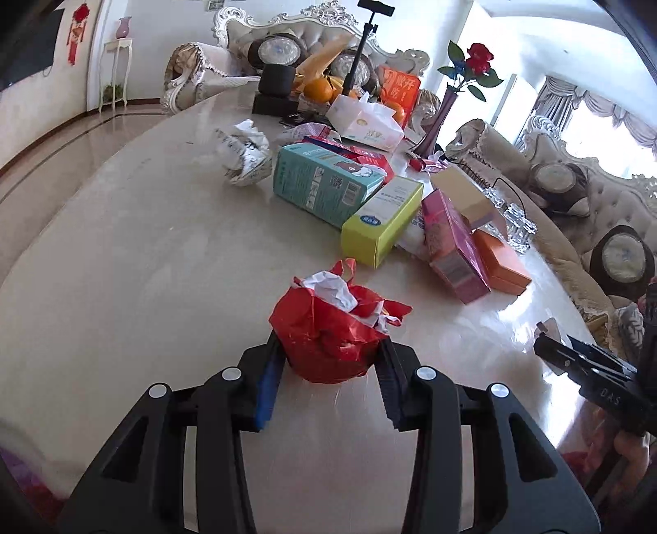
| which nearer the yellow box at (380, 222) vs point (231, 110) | The yellow box at (380, 222) |
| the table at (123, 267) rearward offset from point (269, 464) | 4.2 cm |
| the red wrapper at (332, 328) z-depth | 8.9 cm |
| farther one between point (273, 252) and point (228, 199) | Point (228, 199) |
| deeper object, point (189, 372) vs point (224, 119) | Point (224, 119) |
